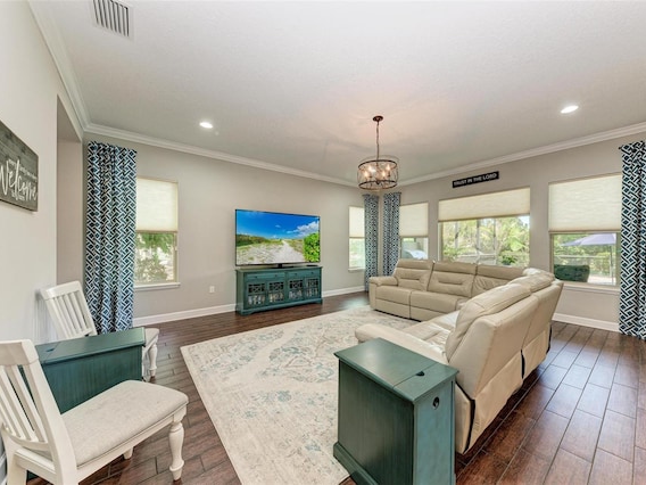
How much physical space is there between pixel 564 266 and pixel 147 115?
6.41m

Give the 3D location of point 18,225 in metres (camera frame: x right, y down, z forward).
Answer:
(-1.81, -0.10, 1.70)

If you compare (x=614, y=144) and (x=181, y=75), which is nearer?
(x=181, y=75)

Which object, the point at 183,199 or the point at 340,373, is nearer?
the point at 340,373

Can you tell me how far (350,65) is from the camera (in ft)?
7.45

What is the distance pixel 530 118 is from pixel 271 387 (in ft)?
13.8

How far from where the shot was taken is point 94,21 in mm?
1990

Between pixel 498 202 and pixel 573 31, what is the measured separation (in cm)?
334

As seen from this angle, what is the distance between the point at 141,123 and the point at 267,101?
6.23ft

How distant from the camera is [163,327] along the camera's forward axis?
3.98 m

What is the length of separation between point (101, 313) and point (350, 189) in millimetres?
5137

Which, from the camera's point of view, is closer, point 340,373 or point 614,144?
point 340,373

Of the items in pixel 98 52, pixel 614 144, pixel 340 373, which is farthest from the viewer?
pixel 614 144

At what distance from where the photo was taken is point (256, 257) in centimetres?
507

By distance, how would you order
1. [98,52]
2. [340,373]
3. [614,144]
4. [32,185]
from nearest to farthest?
[340,373] → [32,185] → [98,52] → [614,144]

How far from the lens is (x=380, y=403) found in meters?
1.26

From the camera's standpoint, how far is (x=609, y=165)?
349 centimetres

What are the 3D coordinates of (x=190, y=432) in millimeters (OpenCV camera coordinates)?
(-881, 1283, 1835)

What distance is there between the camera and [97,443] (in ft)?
3.87

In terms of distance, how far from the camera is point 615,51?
196 cm

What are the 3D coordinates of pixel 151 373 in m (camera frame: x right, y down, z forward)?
(-1.58, 1.23, 2.56)

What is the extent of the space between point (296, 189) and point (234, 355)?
3610 mm

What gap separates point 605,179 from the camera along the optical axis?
3.56m
